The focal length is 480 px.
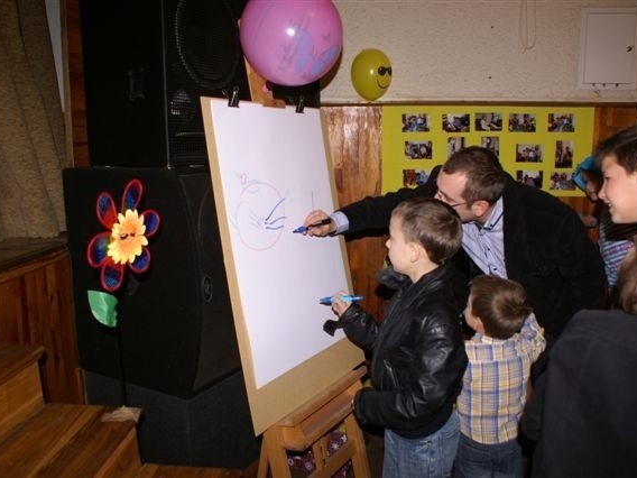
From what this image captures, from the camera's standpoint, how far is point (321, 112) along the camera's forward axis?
2.07 metres

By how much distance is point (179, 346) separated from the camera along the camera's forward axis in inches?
65.5

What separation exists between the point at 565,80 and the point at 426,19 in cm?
92

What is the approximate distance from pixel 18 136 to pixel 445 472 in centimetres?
212

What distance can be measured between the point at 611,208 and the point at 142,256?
1.36 meters

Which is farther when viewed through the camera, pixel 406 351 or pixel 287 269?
pixel 287 269

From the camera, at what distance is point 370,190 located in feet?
9.67

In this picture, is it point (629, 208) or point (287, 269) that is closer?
point (629, 208)

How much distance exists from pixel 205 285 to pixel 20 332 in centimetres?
82

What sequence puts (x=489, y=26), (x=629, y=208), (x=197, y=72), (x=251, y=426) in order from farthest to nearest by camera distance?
1. (x=489, y=26)
2. (x=251, y=426)
3. (x=197, y=72)
4. (x=629, y=208)

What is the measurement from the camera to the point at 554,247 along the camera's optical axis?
187 cm

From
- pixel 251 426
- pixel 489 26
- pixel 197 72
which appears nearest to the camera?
pixel 197 72

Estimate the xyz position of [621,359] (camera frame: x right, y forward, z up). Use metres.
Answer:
(0.53, 0.83, -0.21)

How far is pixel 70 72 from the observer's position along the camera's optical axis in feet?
7.30

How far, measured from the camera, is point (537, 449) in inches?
40.6

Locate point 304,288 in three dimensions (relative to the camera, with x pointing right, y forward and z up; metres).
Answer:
(-0.05, 1.76, -0.18)

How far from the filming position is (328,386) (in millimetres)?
1778

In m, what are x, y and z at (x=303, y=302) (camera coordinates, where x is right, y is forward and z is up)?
(-0.05, 1.74, -0.23)

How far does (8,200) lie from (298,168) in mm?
1297

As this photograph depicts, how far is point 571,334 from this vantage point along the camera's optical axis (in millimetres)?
912

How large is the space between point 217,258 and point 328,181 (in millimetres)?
601

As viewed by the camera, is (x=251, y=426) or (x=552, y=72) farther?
(x=552, y=72)

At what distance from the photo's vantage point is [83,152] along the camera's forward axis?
2359mm
